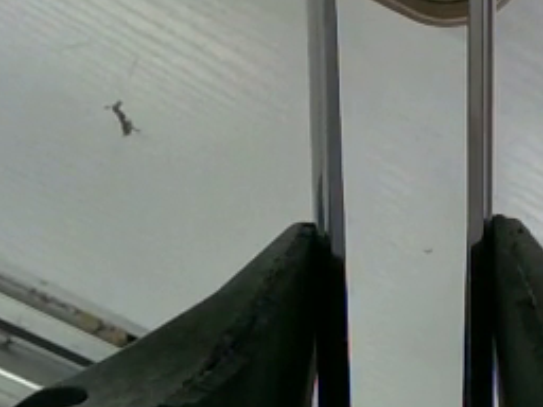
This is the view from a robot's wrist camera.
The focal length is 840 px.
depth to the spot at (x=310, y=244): 13.0 cm
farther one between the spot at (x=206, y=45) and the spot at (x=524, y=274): The spot at (x=206, y=45)
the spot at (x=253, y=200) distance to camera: 30.4 cm
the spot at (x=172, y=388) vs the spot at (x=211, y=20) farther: The spot at (x=211, y=20)
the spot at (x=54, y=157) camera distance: 31.1 cm
